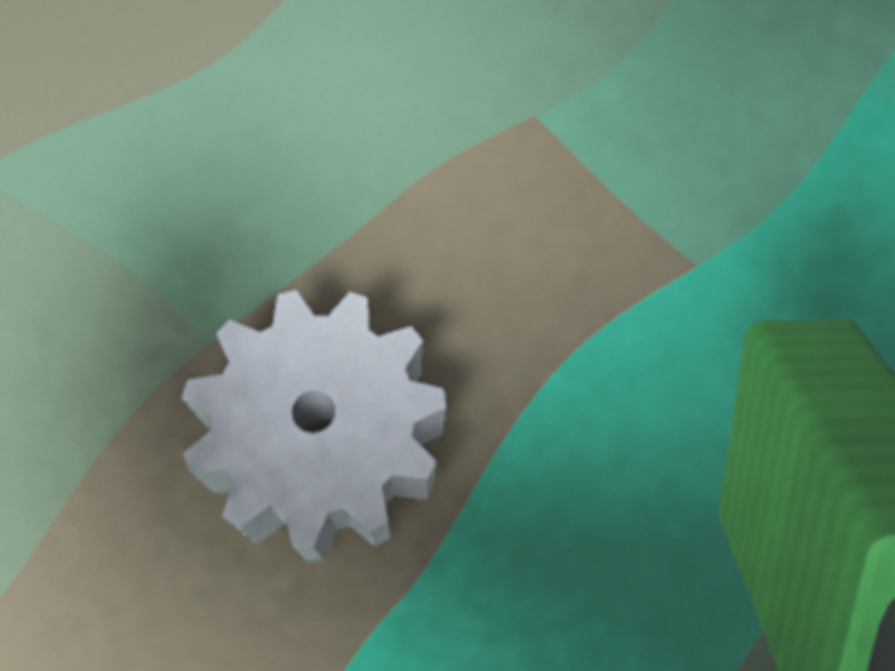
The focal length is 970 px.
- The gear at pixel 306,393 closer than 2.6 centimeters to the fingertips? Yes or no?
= No.
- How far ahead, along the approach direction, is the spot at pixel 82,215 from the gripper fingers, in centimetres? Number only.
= 9.0
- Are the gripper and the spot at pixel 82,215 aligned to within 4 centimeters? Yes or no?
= No.
